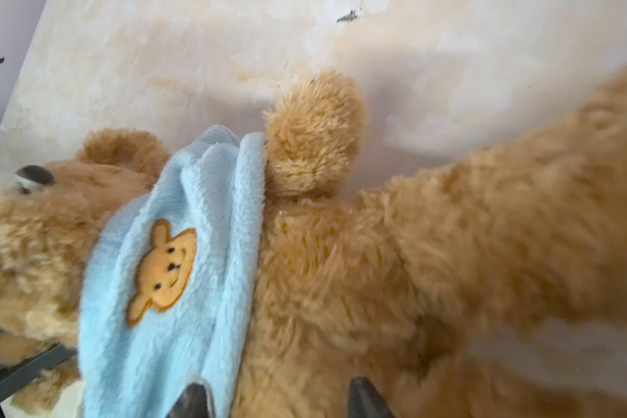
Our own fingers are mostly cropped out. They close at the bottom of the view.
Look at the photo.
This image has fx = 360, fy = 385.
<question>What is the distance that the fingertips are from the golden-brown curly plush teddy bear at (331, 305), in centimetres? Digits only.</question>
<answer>3.7</answer>
